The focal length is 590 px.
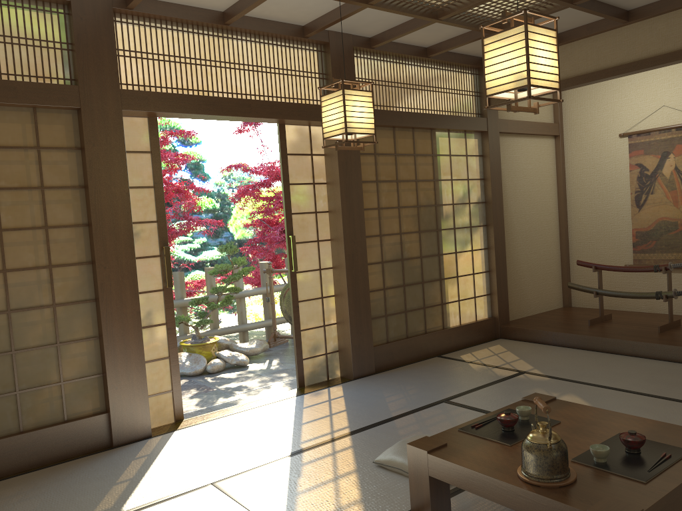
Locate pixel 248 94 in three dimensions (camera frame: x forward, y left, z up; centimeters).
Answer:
(461, 72, 126)

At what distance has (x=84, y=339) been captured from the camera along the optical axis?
3870 millimetres

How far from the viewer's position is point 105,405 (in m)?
3.96

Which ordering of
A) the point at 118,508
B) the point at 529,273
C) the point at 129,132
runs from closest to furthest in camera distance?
the point at 118,508 < the point at 129,132 < the point at 529,273

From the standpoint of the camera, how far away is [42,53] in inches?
146

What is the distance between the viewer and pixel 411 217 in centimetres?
570

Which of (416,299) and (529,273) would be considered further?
(529,273)

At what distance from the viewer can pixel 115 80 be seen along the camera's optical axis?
154 inches

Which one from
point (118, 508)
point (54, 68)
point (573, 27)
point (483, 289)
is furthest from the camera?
point (483, 289)

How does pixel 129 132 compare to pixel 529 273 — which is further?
pixel 529 273

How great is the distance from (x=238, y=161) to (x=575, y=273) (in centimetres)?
661

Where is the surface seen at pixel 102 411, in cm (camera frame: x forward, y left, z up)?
(395, 159, -104)

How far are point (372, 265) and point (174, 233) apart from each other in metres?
3.10

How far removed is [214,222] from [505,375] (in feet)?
14.3

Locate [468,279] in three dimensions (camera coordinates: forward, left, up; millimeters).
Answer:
(6215, -1342, -256)

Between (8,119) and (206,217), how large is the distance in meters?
7.43

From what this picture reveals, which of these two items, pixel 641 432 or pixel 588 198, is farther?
pixel 588 198

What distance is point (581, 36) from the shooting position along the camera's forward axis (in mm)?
5361

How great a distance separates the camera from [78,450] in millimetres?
3810

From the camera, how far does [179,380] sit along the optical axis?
4.38 metres

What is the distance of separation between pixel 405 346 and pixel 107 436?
9.04 feet

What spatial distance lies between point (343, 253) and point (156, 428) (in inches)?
79.9

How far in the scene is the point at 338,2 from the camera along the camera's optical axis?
4.36 meters
